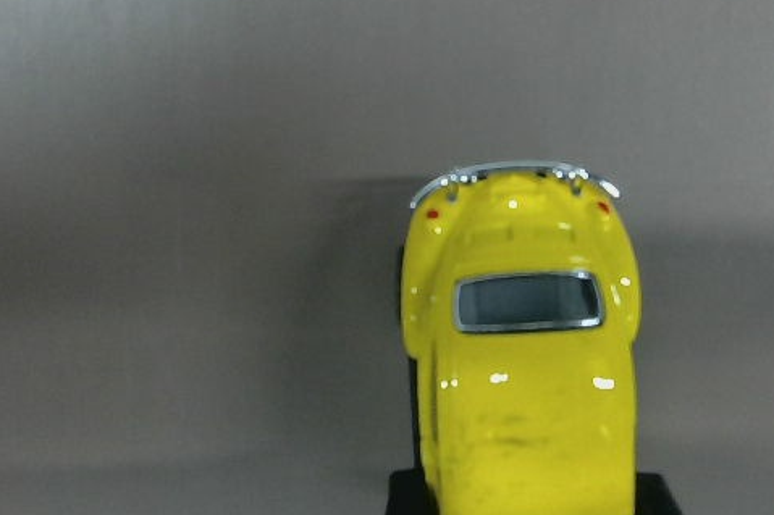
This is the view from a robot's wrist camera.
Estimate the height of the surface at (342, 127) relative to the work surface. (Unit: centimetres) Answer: 0.0 cm.
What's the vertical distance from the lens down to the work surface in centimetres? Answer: 17.1 cm.
